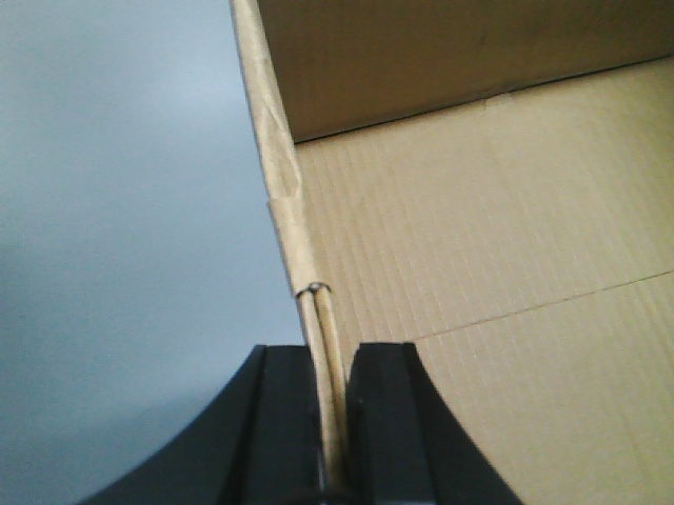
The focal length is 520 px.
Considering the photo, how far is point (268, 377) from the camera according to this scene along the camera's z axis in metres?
0.092

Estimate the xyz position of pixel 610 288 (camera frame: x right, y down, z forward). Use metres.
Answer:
(0.166, 0.035, 0.305)

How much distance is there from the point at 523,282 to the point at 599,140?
0.117 meters

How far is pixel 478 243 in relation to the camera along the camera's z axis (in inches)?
12.31

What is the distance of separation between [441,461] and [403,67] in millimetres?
259

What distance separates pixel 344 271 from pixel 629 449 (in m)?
0.174

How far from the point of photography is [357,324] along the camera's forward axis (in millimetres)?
285

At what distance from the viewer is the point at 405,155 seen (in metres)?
0.334

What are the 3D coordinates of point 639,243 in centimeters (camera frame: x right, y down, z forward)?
(19.1, 0.9, 31.8)

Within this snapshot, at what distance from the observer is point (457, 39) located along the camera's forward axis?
0.951 ft

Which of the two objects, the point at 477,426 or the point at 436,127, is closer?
the point at 477,426

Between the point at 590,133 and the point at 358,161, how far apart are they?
0.156 meters

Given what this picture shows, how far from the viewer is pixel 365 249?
1.007ft

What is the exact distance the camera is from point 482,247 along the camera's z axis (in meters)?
0.311

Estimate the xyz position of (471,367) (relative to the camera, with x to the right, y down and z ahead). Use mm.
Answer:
(80, 76, 284)

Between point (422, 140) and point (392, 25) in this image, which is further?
point (422, 140)

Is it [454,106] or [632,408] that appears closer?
[632,408]

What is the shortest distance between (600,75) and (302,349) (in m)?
0.350

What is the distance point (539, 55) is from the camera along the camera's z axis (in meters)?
0.321

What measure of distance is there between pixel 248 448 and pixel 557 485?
9.67 inches

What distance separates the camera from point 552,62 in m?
0.333
